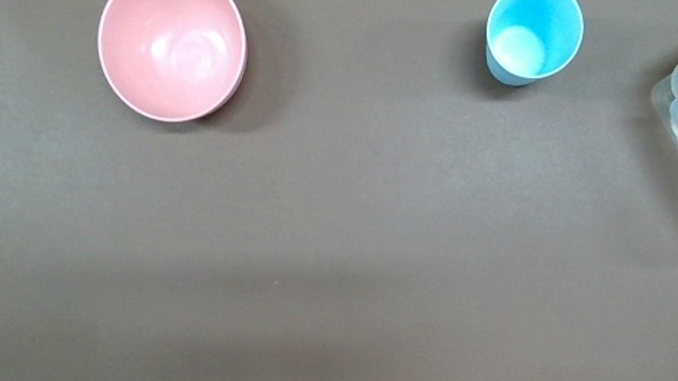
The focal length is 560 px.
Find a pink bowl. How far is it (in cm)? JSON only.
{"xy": [170, 29], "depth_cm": 52.8}
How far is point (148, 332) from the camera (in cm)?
58.5
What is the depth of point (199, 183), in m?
0.561
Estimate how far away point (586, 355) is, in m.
0.559
